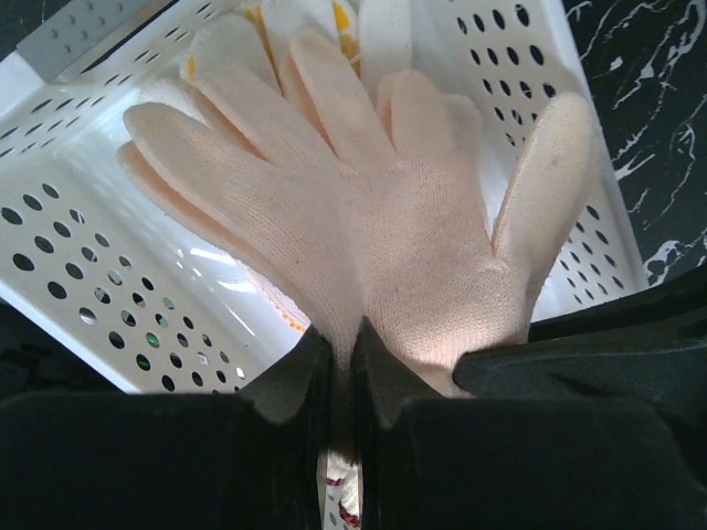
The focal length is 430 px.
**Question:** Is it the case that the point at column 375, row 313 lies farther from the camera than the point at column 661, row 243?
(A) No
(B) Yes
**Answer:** (A)

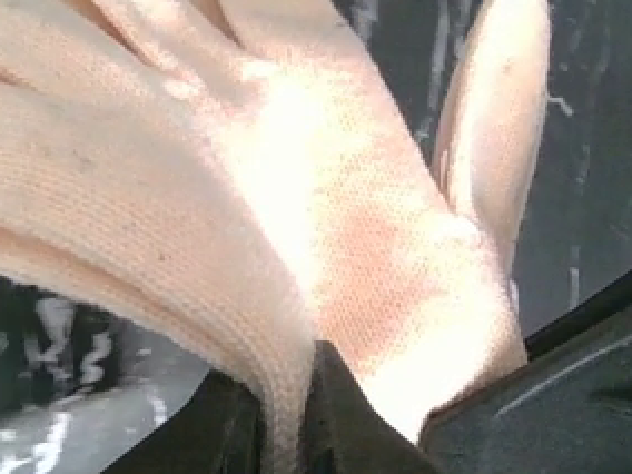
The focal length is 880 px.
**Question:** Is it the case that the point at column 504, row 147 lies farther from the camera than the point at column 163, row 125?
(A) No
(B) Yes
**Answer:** (B)

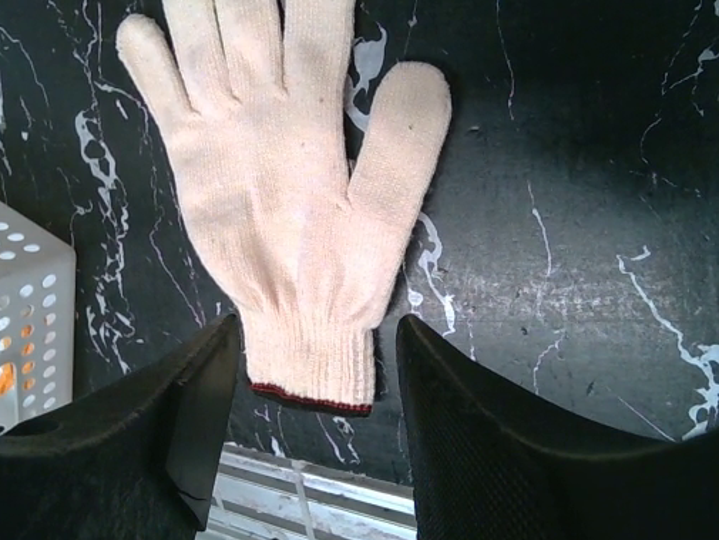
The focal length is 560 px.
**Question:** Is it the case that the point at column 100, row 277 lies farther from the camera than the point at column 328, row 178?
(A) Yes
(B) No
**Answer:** (A)

